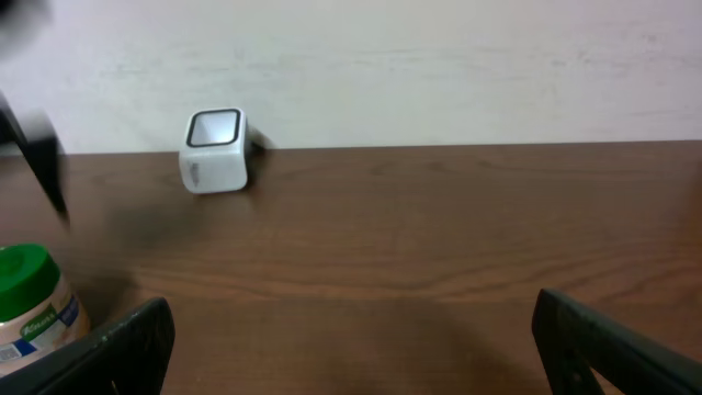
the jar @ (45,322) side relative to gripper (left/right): left
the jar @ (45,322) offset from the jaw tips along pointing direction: 4.9 inches
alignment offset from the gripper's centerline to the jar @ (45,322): 8.9 inches to the left / 4.8 inches down
